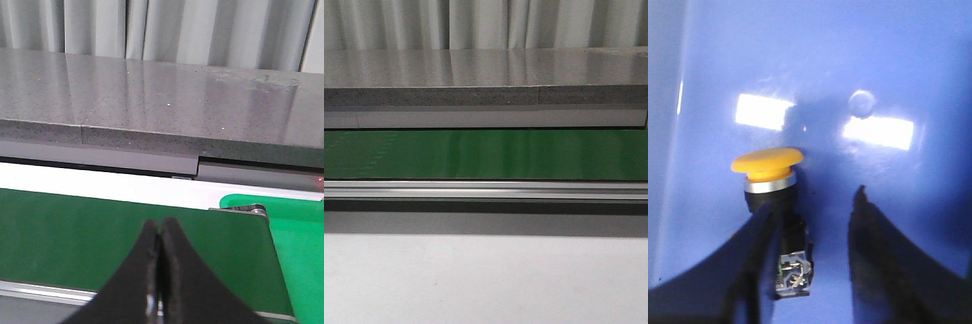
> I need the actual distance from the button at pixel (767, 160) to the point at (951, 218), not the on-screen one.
Roughly 9.4 centimeters.
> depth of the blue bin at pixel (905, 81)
The blue bin at pixel (905, 81) sits about 15.4 centimeters away.
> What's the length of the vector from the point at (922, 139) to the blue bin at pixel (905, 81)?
Around 2.9 centimeters.
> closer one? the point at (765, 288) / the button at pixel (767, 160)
The point at (765, 288).
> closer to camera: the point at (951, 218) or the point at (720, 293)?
The point at (720, 293) is closer.
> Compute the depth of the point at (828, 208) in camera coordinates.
Around 16.5 centimeters.
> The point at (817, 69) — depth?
Maybe 15.5 centimeters.
